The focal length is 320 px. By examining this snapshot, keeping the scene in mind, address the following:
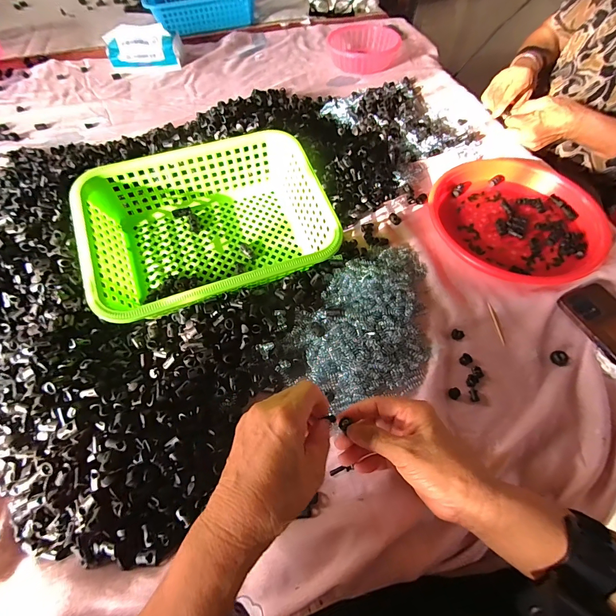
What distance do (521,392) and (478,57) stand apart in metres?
0.892

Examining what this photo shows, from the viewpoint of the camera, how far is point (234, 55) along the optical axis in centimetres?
82.1

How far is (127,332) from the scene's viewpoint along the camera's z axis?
1.369 feet

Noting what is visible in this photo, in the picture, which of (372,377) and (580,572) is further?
(372,377)

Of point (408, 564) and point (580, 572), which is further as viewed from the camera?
point (408, 564)

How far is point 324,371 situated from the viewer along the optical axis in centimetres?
39.0

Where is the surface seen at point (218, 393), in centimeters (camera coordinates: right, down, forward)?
(-10.2, 9.7, 36.7)

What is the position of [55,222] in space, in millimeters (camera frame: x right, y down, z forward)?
(-338, -114, 434)

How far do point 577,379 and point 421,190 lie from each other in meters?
0.364

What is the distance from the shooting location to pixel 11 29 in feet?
2.930

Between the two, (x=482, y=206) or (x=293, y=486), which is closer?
(x=293, y=486)

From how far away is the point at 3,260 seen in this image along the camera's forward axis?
0.415 metres

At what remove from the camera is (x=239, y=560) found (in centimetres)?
20.3

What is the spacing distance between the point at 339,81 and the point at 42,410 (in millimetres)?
845

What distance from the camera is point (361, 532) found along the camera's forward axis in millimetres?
301

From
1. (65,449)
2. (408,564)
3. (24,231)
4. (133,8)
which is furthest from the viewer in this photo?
(133,8)

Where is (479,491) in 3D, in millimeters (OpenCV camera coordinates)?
(133, 142, 250)

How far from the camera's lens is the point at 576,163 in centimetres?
67.8

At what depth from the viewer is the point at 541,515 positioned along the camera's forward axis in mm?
244

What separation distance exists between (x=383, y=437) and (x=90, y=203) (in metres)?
0.445

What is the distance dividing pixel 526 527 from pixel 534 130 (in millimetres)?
650

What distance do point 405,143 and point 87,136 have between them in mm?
641

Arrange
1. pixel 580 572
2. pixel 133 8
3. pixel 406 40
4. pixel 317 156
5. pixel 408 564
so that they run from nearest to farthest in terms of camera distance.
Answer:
pixel 580 572 < pixel 408 564 < pixel 317 156 < pixel 406 40 < pixel 133 8
